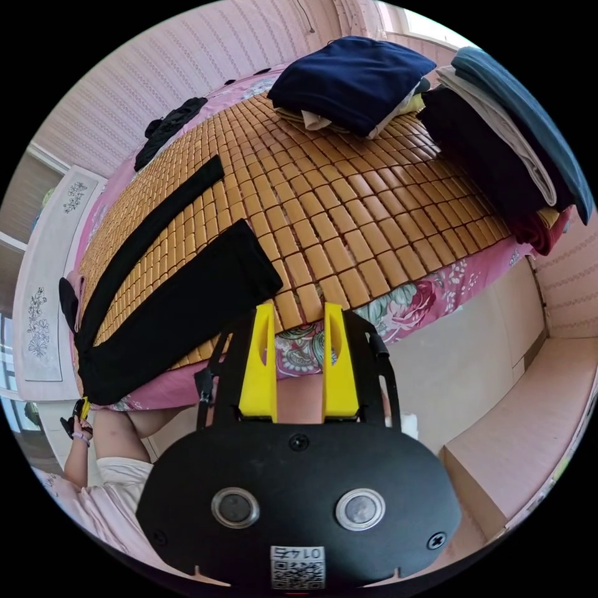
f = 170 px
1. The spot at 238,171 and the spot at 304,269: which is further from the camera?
spot at 238,171
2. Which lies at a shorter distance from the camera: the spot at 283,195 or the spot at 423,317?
spot at 423,317
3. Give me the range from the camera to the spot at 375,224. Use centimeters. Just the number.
17.1
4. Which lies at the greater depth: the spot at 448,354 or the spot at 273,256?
spot at 448,354
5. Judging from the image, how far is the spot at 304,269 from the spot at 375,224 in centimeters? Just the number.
9.5
